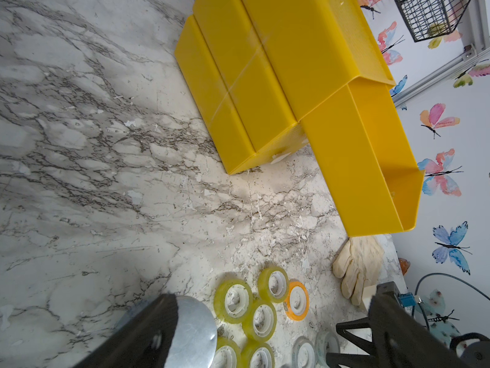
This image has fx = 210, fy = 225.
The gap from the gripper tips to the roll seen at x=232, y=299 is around 0.20m.
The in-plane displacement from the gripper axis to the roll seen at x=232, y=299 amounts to 0.05m left and 0.15m down.
